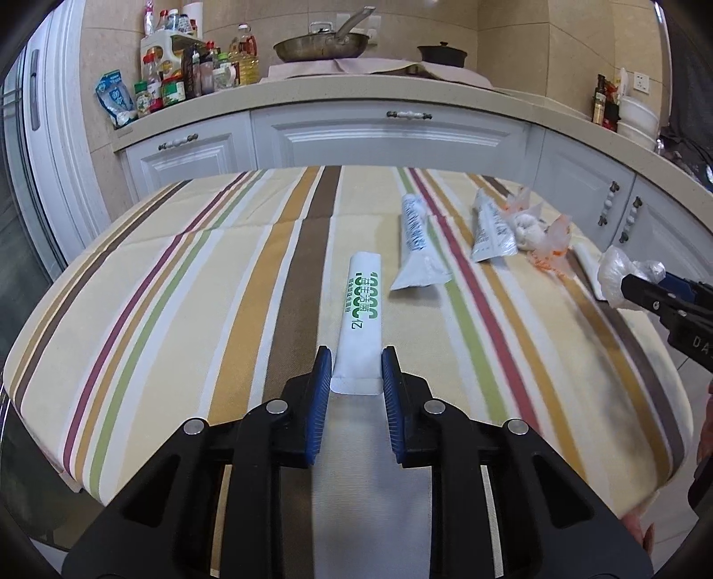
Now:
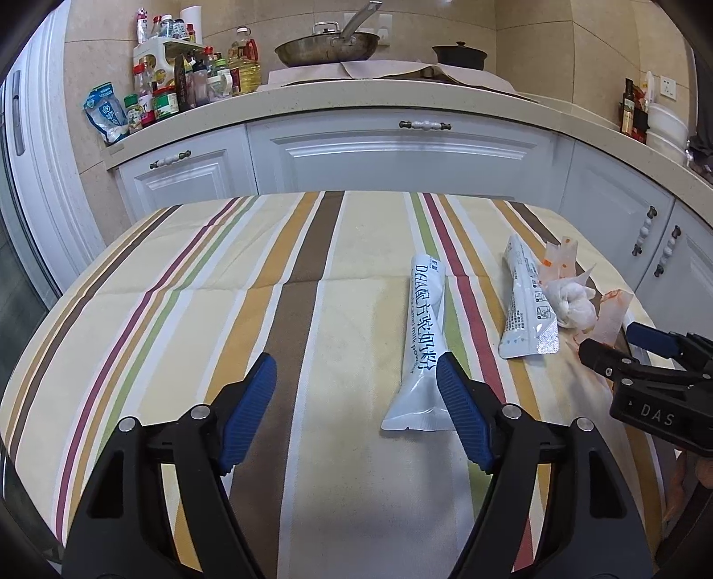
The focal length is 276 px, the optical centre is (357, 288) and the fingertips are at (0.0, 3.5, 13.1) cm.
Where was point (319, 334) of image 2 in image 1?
[335, 246]
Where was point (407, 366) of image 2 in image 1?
[404, 258]
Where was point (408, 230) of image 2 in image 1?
[397, 189]
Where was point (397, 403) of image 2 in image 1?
[401, 275]
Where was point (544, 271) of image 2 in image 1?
[504, 213]
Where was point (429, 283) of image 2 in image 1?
[416, 210]
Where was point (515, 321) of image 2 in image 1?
[481, 236]
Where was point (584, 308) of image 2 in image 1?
[537, 231]
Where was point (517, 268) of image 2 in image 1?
[482, 206]
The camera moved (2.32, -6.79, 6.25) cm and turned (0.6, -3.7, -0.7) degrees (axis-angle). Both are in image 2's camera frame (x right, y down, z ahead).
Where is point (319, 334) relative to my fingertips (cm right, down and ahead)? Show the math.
In image 1: (335, 246)
Lens distortion: small
Without the rotation = (335, 246) rotated by (-0.6, 3.7, 0.7) degrees = (353, 249)
Shift in y = 249 - 334 = -85 px
Pixels from centre = 249 - 288 = -39 px
Depth = (focal length * move down - pixels from centre * move ahead) / shift = (276 * (-6.79) - (-39) * 6.25) / (-85) = (-1874.04 - (-243.75)) / (-85) = -1630.29 / (-85) = 19.2 cm
Right of the camera = (x - centre x) * depth / focal length = (319 - 357) * 19.2 / 276 = -2.6 cm
Down from the camera = (y - centre y) * depth / focal length = (334 - 288) * 19.2 / 276 = 3.2 cm
Offset = (right, down, depth) - fingertips = (-2.6, 3.2, 19.2) - (0.0, 3.5, 13.1) = (-2.6, -0.3, 6.1) cm
Between the fingers? no
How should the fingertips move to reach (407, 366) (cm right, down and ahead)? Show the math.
In image 1: (404, 258)
Lens distortion: small
Without the rotation = (404, 258) rotated by (-0.6, 3.7, 0.7) degrees = (423, 261)
Shift in y = 261 - 366 = -105 px
Pixels from centre = 261 - 288 = -27 px
Depth = (focal length * move down - pixels from centre * move ahead) / shift = (276 * (-6.79) - (-27) * 6.25) / (-105) = (-1874.04 - (-168.75)) / (-105) = -1705.29 / (-105) = 16.2 cm
Right of the camera ~ 3.0 cm
Down from the camera ~ 4.8 cm
Offset = (right, down, depth) - fingertips = (3.0, 4.8, 16.2) - (0.0, 3.5, 13.1) = (3.0, 1.3, 3.1) cm
Between the fingers? no
